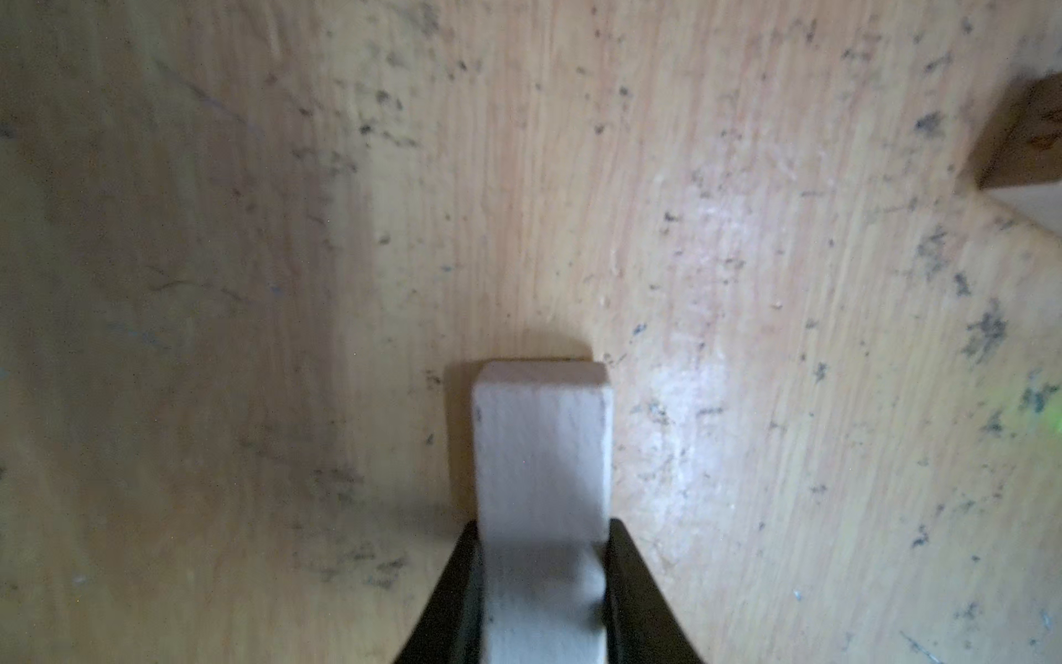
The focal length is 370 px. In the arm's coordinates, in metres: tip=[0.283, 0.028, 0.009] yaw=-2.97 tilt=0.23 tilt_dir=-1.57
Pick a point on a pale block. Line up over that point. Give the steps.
Pale block: pixel (543, 449)
Where the gripper would land: (538, 540)
Gap right in the picture ≈ 0.001 m
Gap up in the picture ≈ 0.032 m
Picture right, in the arm's axes = (cos(yaw), sin(yaw)) = (cos(-2.97), sin(-2.97)) = (-0.985, -0.171)
Picture up, in the arm's axes = (-sin(yaw), cos(yaw)) = (0.171, -0.985)
Move = gap right × picture right + gap up × picture up = 0.001 × (-0.985, -0.171) + 0.032 × (0.171, -0.985) = (0.004, -0.032) m
Goal = tip + move = (0.283, 0.028) + (0.004, -0.032) = (0.287, -0.004) m
Length of the move = √(0.004² + (-0.032)²) = 0.032 m
Already lined up (within 0.02 m)? 0.032 ≥ 0.02, so no
